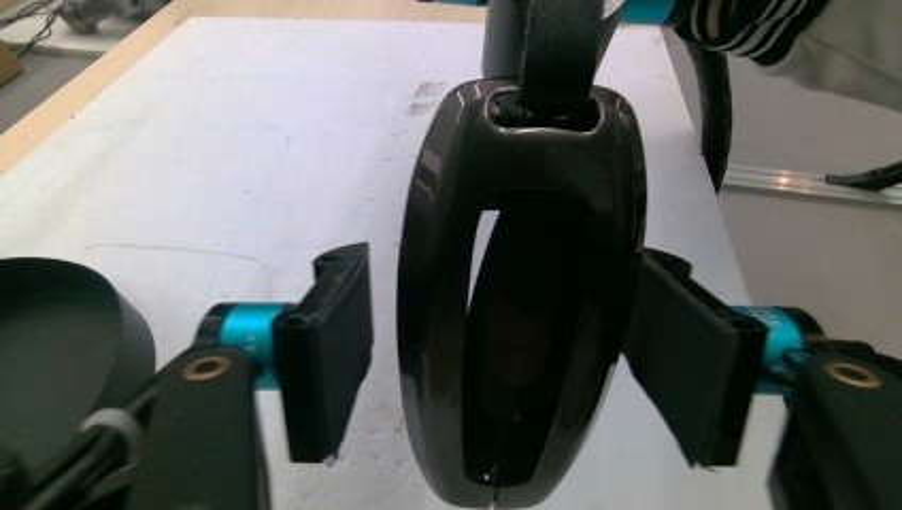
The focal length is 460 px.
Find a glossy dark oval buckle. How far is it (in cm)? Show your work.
Pixel: (509, 351)
Endpoints: (397, 286), (629, 303)
Size in pixels = √((629 − 397)² + (303 − 286)²) = 233 px
Physical size ≈ 4.1 cm
Depth = focal length × physical size ÷ size in pixels = 460 × 4.1 ÷ 233 = 8.1 cm
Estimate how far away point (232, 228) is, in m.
0.296
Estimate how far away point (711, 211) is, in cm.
29.0
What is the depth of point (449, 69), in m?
0.408
